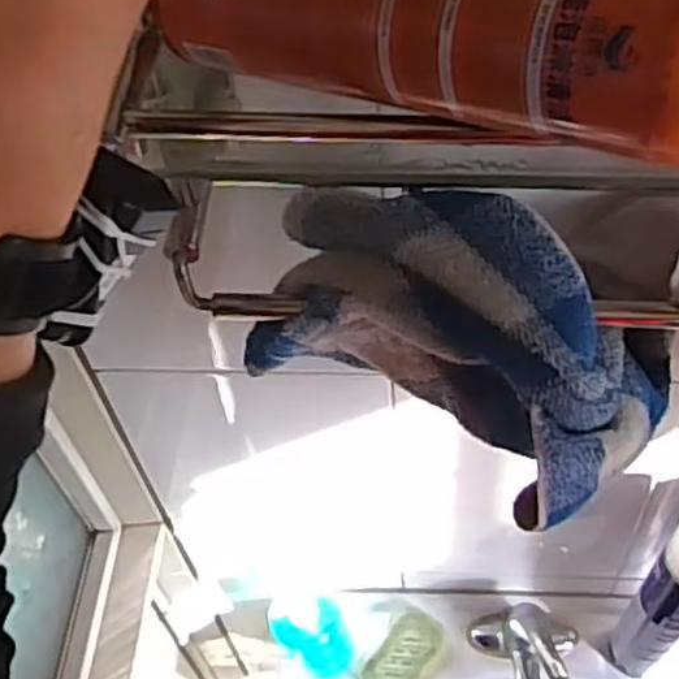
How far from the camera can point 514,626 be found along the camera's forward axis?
957 millimetres

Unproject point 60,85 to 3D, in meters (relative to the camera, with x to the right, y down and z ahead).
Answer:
(-0.076, -0.070, 0.255)

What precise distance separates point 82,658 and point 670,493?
2.000 ft

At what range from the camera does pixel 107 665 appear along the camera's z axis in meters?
0.846

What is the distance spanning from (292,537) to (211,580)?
0.383 feet

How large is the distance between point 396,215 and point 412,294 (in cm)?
4.8

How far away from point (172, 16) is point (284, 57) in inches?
2.39

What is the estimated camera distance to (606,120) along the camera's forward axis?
295 mm

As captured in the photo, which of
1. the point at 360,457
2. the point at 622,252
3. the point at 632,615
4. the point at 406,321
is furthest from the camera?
the point at 360,457

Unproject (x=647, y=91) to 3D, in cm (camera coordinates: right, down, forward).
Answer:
(9.9, -7.9, 28.1)

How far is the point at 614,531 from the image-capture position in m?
1.006

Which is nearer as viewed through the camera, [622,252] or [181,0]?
[181,0]

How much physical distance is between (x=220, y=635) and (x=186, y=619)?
5.8 cm

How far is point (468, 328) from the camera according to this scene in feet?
1.426

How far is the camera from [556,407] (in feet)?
1.414

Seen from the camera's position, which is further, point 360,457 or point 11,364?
point 360,457

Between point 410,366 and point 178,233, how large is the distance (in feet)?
0.468

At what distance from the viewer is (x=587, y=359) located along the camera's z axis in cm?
43.7

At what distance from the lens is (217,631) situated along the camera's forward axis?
3.884 ft

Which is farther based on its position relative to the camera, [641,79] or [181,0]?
[181,0]

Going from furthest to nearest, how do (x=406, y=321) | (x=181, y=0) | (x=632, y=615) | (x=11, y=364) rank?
(x=632, y=615) > (x=406, y=321) > (x=181, y=0) > (x=11, y=364)

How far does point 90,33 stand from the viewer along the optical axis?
253mm

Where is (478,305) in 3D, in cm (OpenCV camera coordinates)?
(6.8, -1.7, 43.2)
